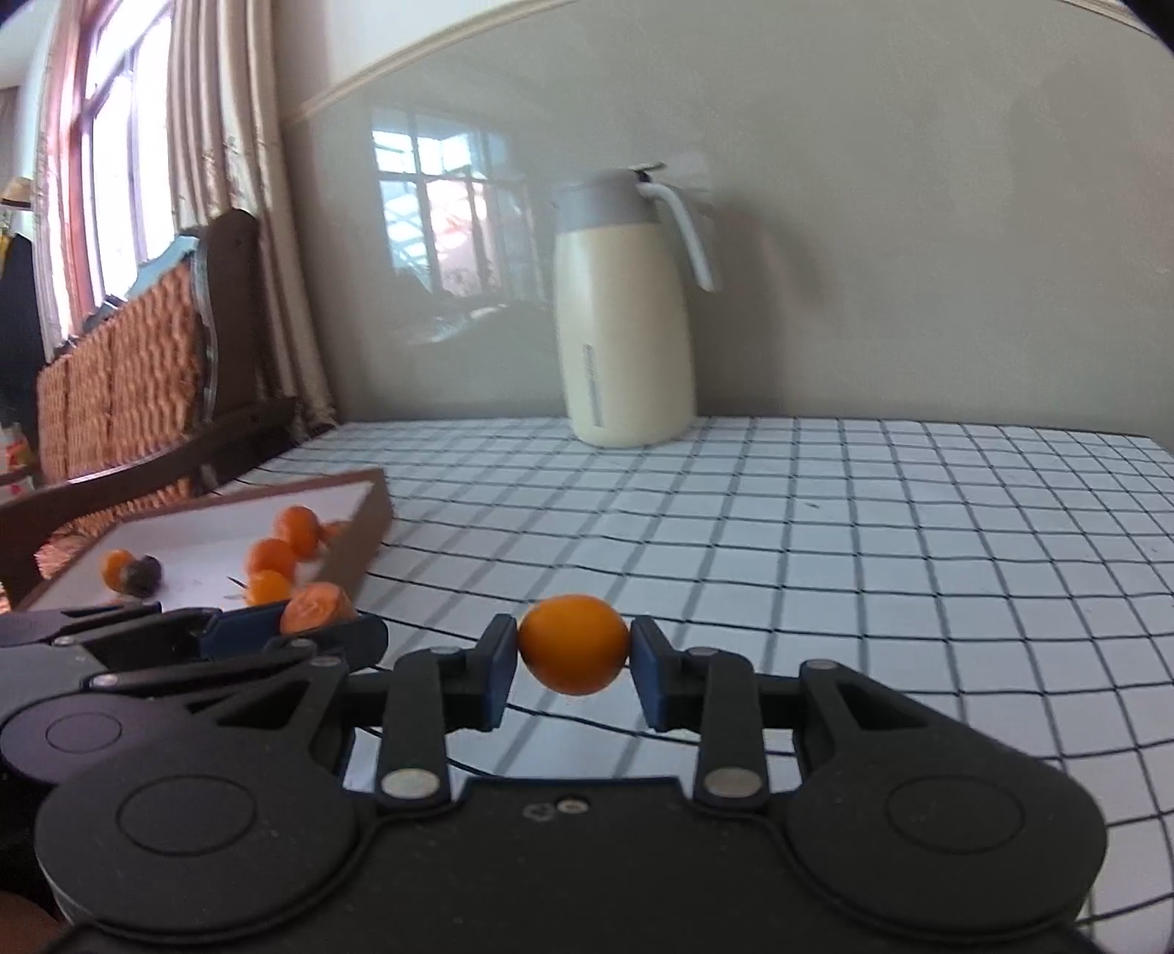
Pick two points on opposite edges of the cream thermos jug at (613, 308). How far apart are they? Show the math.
Physical size ≈ 12.5 cm
Edge pixels: (555, 309), (684, 307)
Size in the image = √((684 - 555)² + (309 - 307)²) = 129 px
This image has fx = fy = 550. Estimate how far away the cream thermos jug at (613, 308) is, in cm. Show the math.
Distance = focal length × physical size / size in the image = 550 × 12.5 / 129 = 53.3 cm
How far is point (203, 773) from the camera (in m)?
0.049
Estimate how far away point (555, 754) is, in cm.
21.0
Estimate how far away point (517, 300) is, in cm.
66.1
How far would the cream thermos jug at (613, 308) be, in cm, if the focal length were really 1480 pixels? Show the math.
Distance = focal length × physical size / size in the image = 1480 × 12.5 / 129 = 143.4 cm
